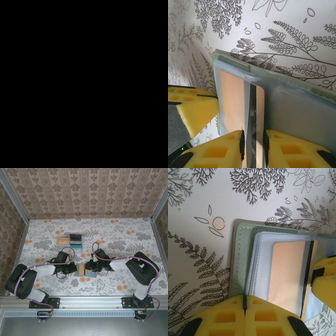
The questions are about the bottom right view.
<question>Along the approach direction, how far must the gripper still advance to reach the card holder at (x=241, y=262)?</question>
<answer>0.007 metres</answer>
